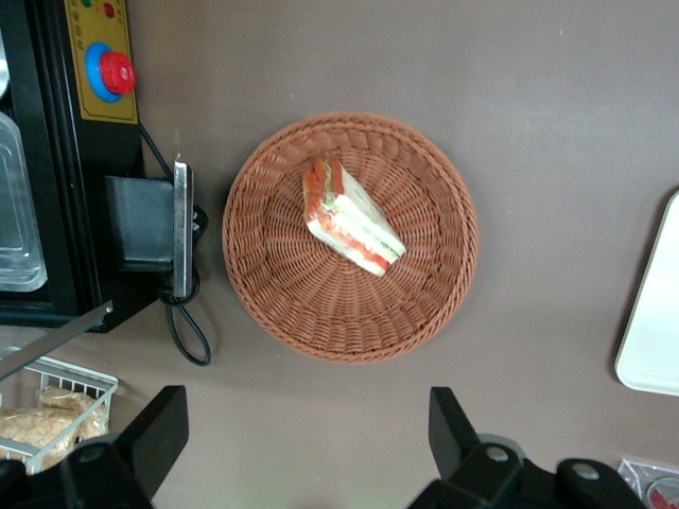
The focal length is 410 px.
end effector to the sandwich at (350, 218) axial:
24.1 cm
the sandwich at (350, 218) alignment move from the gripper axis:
2.1 cm to the right / 5.2 cm up
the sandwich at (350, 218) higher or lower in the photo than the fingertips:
higher
